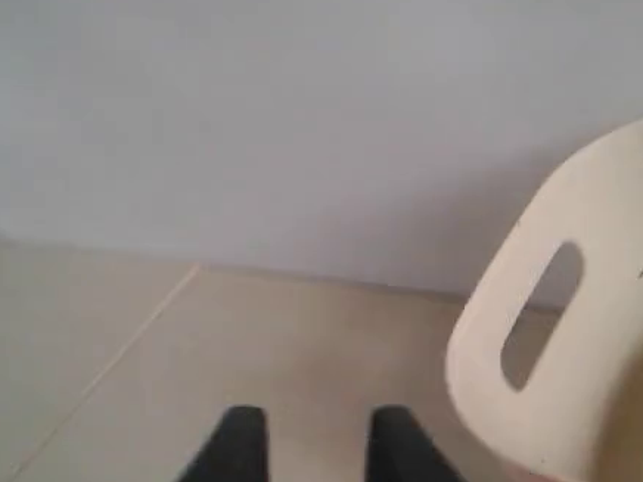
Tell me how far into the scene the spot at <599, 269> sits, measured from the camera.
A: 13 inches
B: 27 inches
A
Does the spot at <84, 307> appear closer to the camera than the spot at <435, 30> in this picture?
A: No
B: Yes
A
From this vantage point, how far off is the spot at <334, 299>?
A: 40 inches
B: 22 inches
B
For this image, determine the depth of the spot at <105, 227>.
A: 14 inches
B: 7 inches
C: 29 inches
C
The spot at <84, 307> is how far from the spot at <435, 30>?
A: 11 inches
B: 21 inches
B
